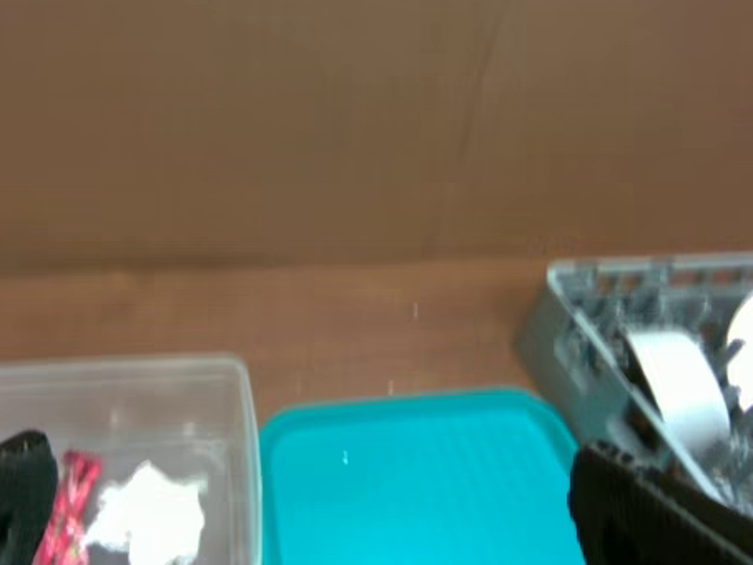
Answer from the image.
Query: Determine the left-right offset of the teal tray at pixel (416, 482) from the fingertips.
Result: My estimate is 9.0cm right.
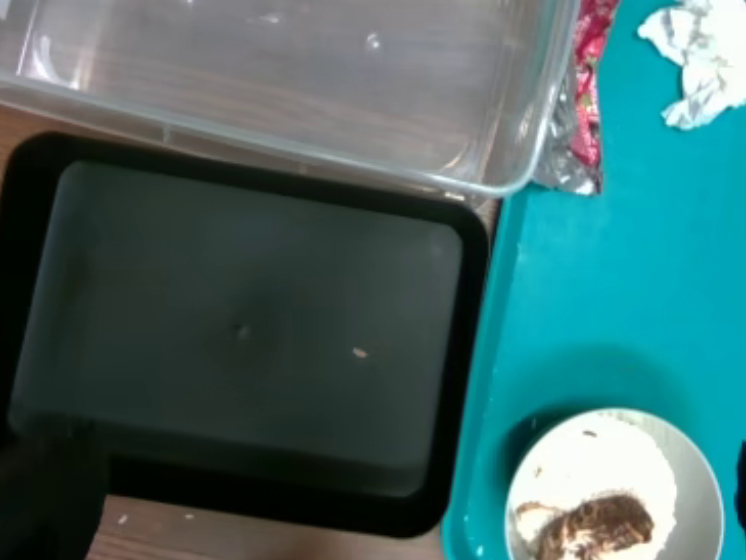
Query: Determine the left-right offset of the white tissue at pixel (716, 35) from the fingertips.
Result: My estimate is 17.7cm right.
